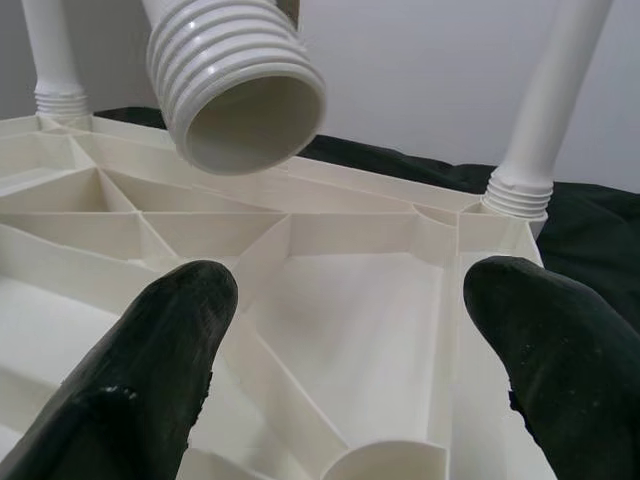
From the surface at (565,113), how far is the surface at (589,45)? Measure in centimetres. About 4.6 centimetres.
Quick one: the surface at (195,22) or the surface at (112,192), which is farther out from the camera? The surface at (112,192) lies farther out.
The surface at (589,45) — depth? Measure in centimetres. Looks like 28.2 centimetres.
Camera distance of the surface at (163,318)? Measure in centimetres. About 6.8 centimetres.
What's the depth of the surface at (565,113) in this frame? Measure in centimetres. It's about 29.9 centimetres away.
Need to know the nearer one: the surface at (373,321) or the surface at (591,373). Pretty sure it's the surface at (591,373).
